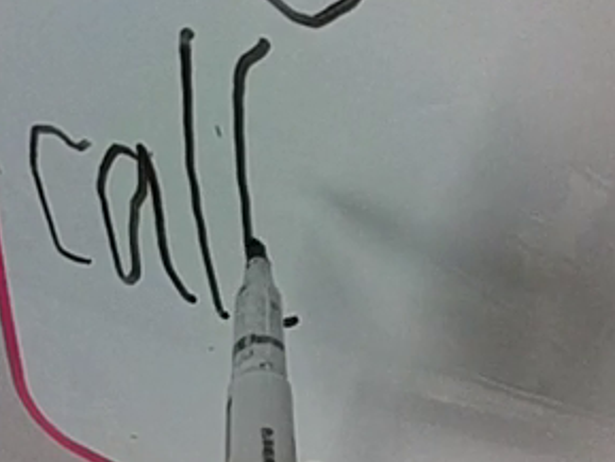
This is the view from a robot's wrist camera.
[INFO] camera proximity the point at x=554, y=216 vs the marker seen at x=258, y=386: marker seen at x=258, y=386
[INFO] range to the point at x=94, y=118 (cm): 18
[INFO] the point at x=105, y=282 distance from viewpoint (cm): 21
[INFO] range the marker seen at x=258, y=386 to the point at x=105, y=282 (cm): 12
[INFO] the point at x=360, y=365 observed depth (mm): 186
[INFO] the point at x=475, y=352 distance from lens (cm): 17
